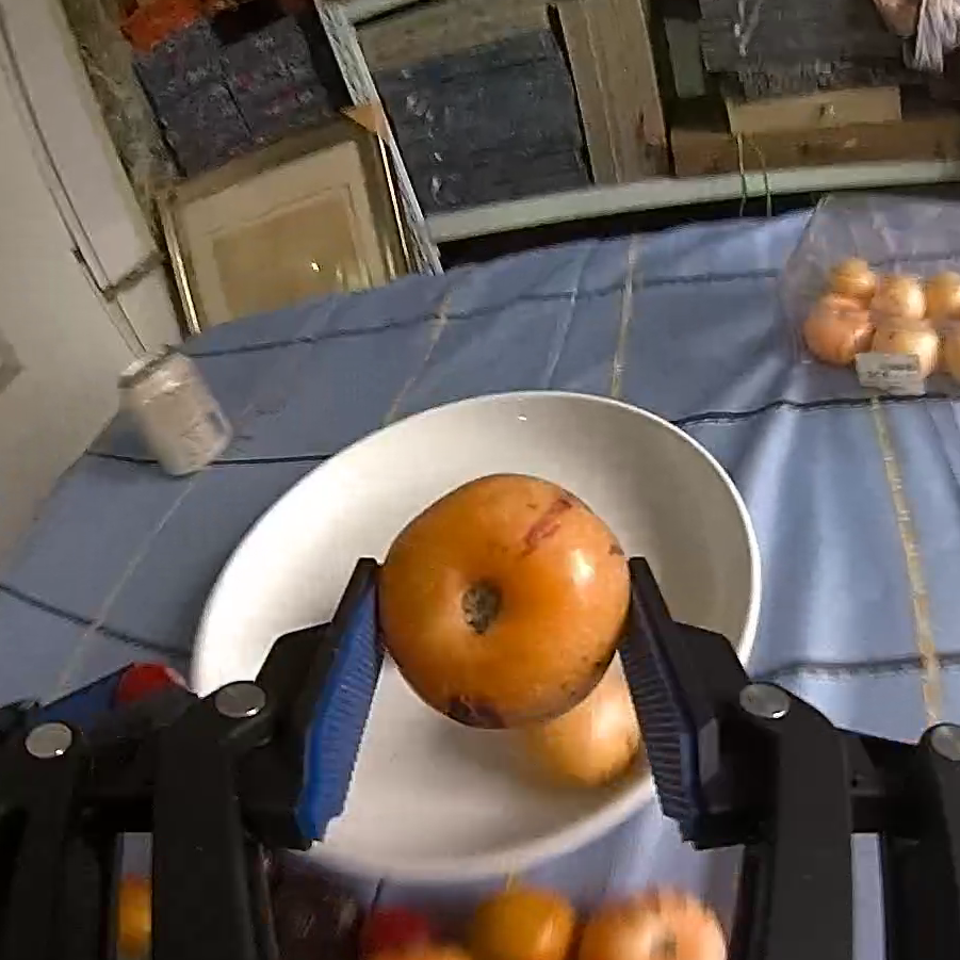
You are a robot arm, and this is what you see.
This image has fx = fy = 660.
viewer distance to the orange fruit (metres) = 0.110
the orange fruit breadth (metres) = 0.046
